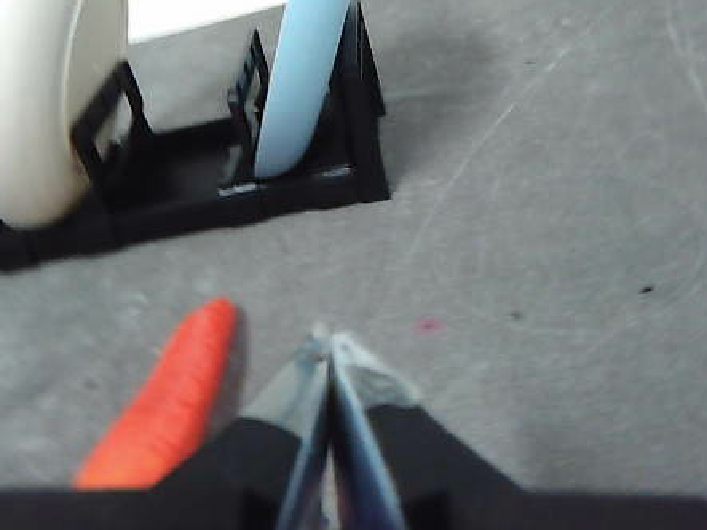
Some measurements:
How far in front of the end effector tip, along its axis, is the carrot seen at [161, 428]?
Along the gripper's pointing direction, the carrot seen at [161, 428] lies ahead of the fingertips by 3.7in.

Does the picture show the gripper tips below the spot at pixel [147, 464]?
No.

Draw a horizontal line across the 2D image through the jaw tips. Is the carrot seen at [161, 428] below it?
Yes.

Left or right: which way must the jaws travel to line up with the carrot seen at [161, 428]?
Relative to my fingers, the carrot seen at [161, 428] is on my left.

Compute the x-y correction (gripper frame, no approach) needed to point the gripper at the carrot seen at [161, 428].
The alignment correction needed for the carrot seen at [161, 428] in gripper coordinates is 2.4in left and 3.6in down.

